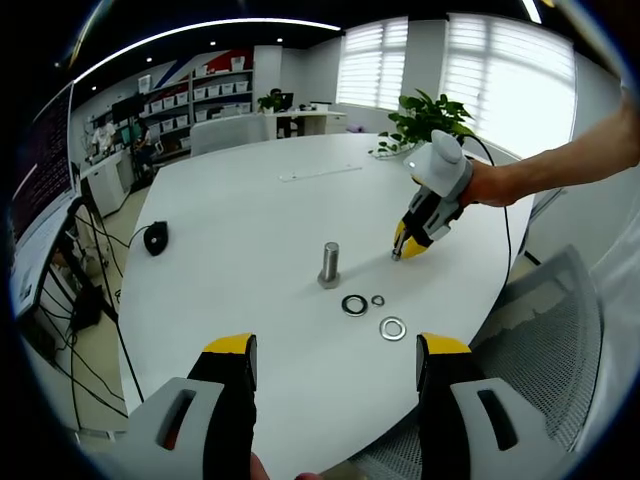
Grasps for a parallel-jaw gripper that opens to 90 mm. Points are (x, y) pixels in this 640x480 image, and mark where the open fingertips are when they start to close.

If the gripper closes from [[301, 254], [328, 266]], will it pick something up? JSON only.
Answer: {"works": false, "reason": "finger_hits_object"}

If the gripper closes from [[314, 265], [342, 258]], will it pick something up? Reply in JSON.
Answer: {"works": true}

